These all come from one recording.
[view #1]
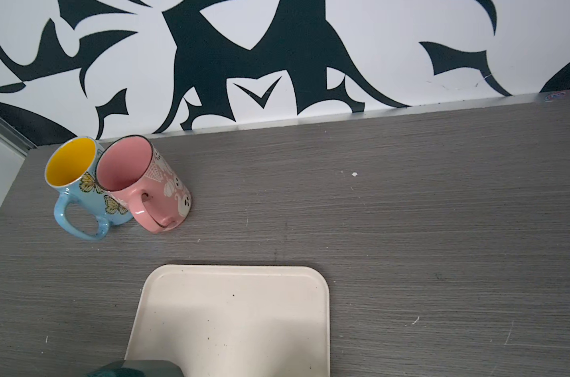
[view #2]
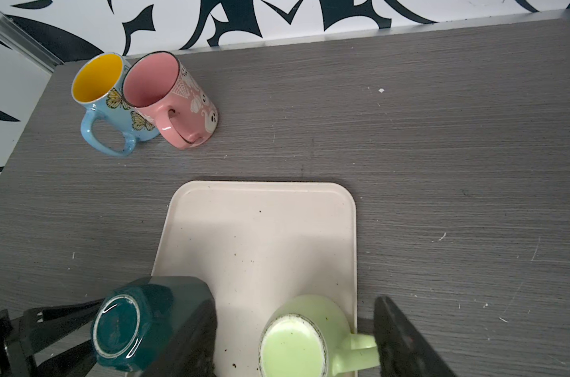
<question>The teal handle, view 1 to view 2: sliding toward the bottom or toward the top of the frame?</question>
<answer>toward the top</answer>
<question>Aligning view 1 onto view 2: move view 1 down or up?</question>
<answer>up</answer>
